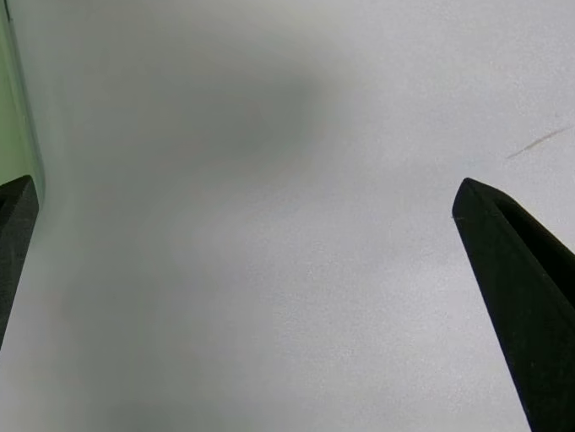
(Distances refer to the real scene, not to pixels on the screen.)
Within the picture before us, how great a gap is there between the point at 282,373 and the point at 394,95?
0.420ft

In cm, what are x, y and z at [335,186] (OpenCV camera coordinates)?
(1.8, -1.2, 23.0)

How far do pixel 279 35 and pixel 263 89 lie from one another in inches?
0.84

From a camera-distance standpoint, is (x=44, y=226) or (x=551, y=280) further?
(x=44, y=226)

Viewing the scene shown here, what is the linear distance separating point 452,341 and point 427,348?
1.0 cm

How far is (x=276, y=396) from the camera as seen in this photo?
9.94 inches

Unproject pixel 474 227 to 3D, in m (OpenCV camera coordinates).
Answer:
(0.037, 0.002, 0.118)

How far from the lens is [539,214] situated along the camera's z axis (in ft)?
0.765

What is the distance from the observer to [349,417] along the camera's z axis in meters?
0.255

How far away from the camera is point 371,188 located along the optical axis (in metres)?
0.230

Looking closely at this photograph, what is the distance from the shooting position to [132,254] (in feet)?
0.776

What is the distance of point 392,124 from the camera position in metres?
0.225

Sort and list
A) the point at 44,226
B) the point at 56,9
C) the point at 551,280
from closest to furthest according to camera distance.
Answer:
the point at 551,280 < the point at 56,9 < the point at 44,226

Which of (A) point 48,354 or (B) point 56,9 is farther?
(A) point 48,354

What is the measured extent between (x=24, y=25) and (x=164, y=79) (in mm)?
63

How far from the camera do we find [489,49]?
0.718 feet

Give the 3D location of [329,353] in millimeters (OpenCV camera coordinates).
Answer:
(17, 61, 247)

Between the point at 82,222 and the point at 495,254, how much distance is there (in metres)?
0.179

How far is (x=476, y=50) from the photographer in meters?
0.219

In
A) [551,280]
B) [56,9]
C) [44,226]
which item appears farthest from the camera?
[44,226]

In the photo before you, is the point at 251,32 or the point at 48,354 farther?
the point at 48,354

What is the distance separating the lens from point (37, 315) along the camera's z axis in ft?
0.798

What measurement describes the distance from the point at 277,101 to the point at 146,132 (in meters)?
0.056
